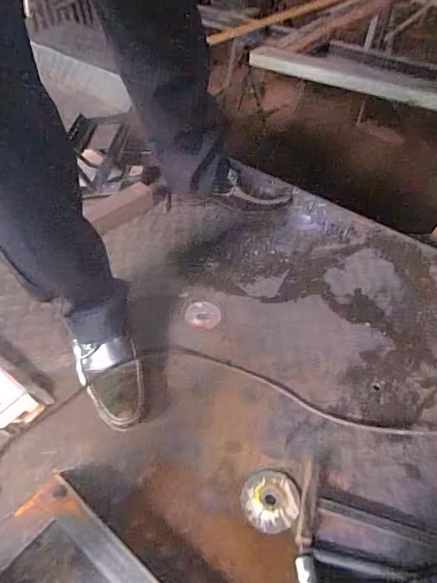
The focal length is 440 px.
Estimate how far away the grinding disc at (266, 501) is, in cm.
63.0
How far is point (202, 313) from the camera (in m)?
0.85
